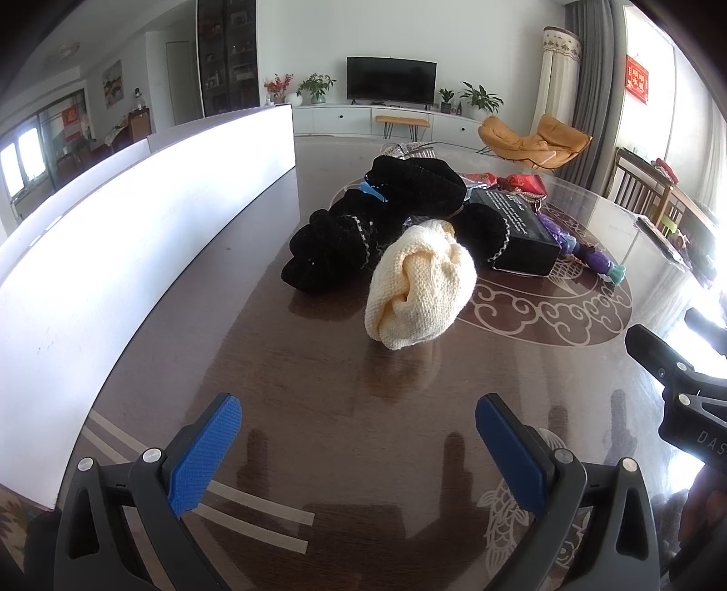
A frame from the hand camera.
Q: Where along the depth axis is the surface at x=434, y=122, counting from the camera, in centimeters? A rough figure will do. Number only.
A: 216
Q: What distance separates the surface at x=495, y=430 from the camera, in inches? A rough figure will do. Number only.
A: 3
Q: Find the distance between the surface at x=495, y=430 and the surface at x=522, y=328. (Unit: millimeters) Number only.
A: 105
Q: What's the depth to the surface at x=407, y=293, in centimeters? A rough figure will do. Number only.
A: 12
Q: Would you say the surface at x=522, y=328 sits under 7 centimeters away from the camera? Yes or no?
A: No
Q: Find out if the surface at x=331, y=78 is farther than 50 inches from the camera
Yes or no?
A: Yes
